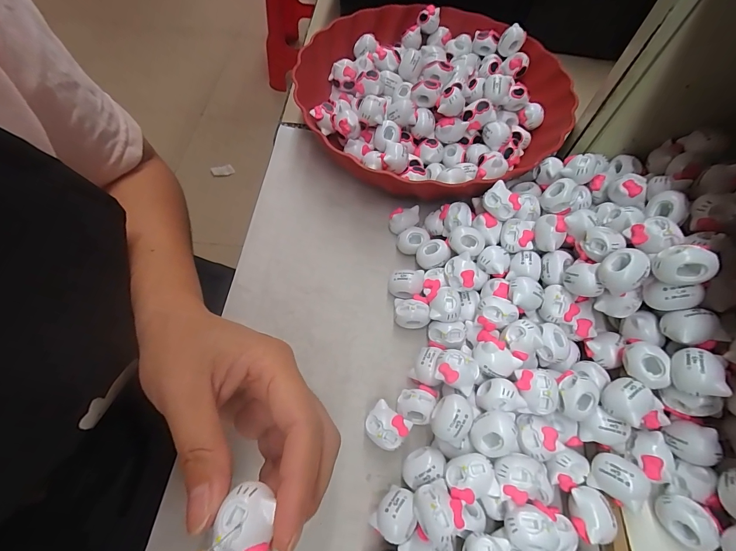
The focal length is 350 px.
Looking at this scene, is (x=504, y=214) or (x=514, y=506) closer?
(x=514, y=506)

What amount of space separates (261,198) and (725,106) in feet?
1.099

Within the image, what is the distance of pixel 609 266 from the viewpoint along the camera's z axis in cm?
19.5

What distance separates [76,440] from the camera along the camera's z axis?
18.5 centimetres

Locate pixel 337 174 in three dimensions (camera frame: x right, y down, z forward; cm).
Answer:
(-2.8, -9.3, 31.6)

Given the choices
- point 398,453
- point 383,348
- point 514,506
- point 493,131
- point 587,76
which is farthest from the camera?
point 587,76

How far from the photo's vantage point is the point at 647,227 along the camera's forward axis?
195 millimetres

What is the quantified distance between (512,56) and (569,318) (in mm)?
270

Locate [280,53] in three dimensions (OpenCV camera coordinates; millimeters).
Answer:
(-377, -954, 1482)

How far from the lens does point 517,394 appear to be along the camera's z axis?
0.197 metres

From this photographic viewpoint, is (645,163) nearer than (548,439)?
No

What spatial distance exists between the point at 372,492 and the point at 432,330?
105 millimetres

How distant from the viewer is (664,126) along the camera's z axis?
243mm

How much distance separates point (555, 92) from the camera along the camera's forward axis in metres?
0.317

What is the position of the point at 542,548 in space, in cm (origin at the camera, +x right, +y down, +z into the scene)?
(8.5, 13.3, 16.8)

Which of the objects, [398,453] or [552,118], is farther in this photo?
[552,118]

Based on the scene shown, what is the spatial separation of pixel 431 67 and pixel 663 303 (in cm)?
26.1

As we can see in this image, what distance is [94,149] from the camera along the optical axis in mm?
230

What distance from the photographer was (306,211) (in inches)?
11.81

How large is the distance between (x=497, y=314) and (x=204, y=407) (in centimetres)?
17.1

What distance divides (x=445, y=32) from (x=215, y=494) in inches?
16.88

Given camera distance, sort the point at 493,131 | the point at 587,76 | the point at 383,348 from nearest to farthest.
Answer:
the point at 383,348, the point at 493,131, the point at 587,76

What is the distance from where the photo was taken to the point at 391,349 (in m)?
0.244
